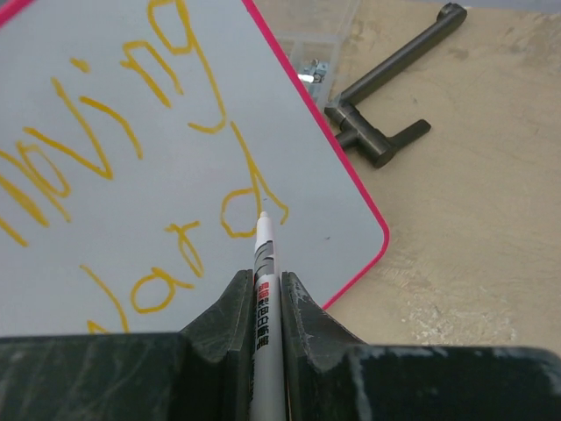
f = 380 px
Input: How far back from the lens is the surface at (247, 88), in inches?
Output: 9.5 in
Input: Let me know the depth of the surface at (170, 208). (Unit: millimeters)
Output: 244 mm
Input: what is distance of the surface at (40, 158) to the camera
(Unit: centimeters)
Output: 20.4 cm
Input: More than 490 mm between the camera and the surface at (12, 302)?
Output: No
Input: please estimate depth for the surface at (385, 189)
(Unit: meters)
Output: 0.388 m
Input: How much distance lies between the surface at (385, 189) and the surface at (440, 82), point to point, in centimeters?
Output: 14.3 cm
